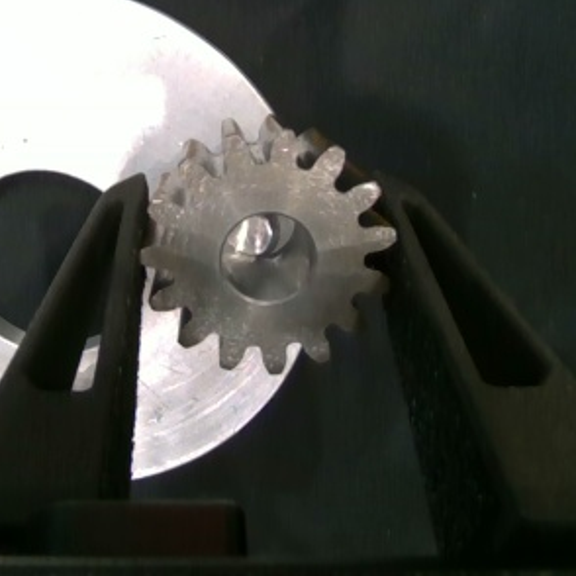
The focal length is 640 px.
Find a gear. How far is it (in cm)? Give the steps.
Position in the image: (269, 206)
Edges: (159, 188), (353, 299)
Size in pixels = sqrt((353 - 159)^2 + (299 - 188)^2) = 224 px
Actual size ≈ 3.6 cm
Distance = focal length * actual size / size in pixels = 640 * 3.6 / 224 = 10.3 cm
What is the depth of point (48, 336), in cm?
8.3
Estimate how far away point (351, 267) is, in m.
0.101
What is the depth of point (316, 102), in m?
0.153
